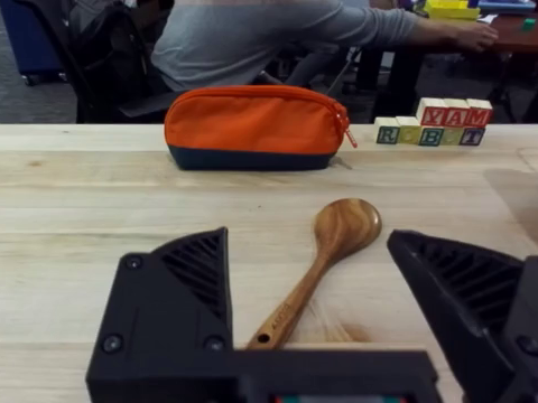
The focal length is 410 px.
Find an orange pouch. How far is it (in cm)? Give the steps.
Pixel: (259, 128)
Edges: (165, 127), (348, 127)
Size in the image = 348 - 165 = 183 px
True size: about 23.6 cm
Distance = focal length * true size / size in the image = 410 * 23.6 / 183 = 52.9 cm
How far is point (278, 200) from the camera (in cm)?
49.1
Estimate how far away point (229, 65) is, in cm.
127.0
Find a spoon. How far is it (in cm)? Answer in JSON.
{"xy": [349, 224], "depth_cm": 42.6}
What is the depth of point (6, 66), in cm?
320.1
